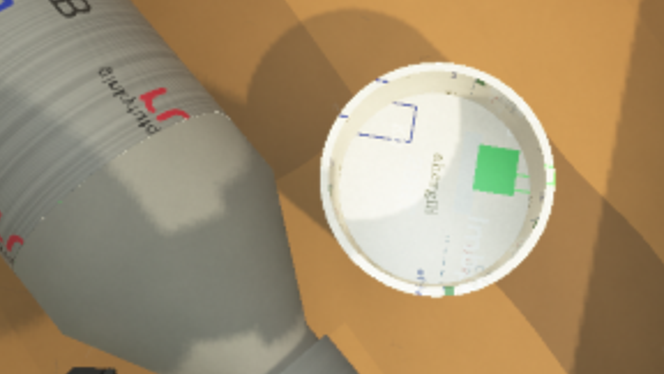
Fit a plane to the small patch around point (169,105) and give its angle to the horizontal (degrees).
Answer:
51
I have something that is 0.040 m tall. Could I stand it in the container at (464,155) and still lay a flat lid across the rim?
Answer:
no
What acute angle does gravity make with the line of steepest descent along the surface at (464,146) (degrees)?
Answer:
90
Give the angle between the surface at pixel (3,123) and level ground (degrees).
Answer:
8
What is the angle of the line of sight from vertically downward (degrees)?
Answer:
8
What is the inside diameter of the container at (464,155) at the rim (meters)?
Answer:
0.052
